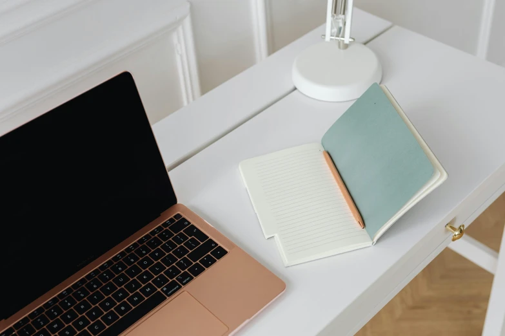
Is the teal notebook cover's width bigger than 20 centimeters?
No.
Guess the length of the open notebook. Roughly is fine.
26 centimeters.
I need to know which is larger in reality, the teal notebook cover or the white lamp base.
The teal notebook cover.
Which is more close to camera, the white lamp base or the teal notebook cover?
The teal notebook cover.
